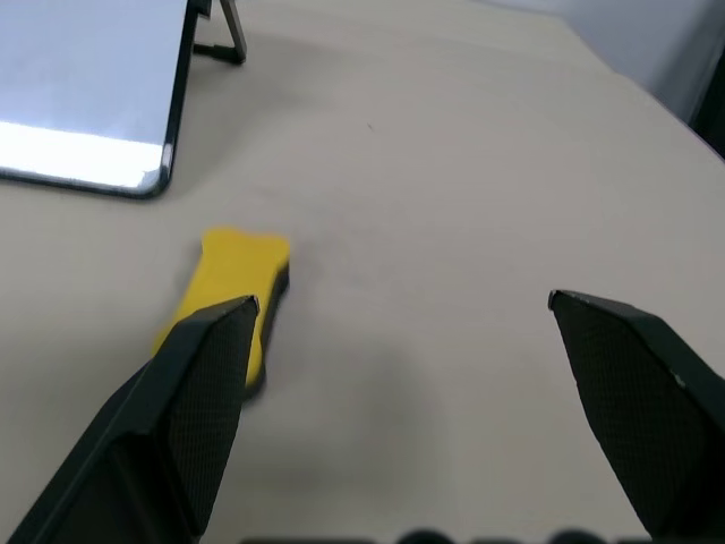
**Please determine how far apart the eraser at x=231, y=288 and the spot at pixel x=389, y=364 are. [metres]**
0.066 m

**Please determine how far apart the spot at pixel x=576, y=328 and the spot at pixel x=232, y=346 are. [metres]**
0.071 m

**Please determine how far apart the spot at pixel x=634, y=439 and the spot at pixel x=647, y=348 are. [metres]**
0.017 m

**Please determine how far apart the spot at pixel x=605, y=316 and the spot at pixel x=210, y=313 are. [metres]**
0.073 m

**is the eraser at x=231, y=288 further away than 0.31 m from cam
True or false?**
False

**Give the depth of the spot at pixel x=647, y=348 relative to the camera. [metres]**
0.070 m

